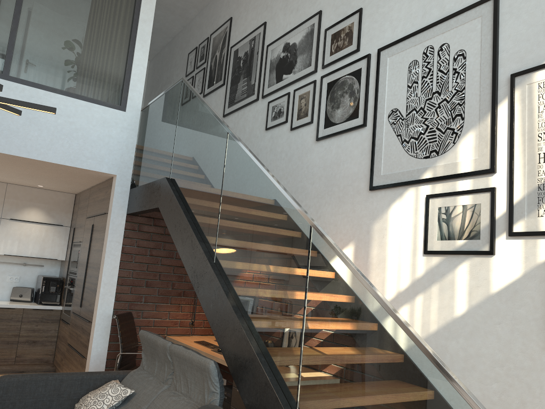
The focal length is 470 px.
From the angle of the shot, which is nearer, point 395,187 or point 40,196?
point 395,187

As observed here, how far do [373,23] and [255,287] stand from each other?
258 centimetres

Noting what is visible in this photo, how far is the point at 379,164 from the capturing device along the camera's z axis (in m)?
3.67

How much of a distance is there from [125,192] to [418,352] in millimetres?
3972

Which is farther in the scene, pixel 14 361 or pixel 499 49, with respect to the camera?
pixel 14 361

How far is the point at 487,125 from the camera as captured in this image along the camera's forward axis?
2942 mm

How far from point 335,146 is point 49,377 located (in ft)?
9.45

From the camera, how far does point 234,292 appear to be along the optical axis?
295 cm

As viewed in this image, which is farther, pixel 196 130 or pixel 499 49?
pixel 196 130

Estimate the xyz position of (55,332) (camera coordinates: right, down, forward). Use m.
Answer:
(-2.86, 1.68, 6.20)

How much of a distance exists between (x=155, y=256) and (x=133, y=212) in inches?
23.8

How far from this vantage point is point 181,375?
9.93 feet

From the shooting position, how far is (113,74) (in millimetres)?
5117

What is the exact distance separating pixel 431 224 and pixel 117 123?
11.3ft

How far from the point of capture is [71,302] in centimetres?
639

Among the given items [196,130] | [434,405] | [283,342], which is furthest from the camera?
[196,130]

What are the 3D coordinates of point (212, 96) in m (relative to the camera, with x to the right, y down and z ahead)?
(-0.85, -1.52, 6.66)

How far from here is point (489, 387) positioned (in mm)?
2684

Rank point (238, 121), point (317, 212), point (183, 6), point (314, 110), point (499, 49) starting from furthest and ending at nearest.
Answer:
point (183, 6), point (238, 121), point (314, 110), point (317, 212), point (499, 49)

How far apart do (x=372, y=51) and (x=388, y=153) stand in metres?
0.96

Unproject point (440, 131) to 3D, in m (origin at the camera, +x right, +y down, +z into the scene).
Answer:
(1.15, -0.50, 3.23)

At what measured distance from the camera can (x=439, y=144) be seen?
3.23 m

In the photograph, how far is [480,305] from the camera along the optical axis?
2.81 metres
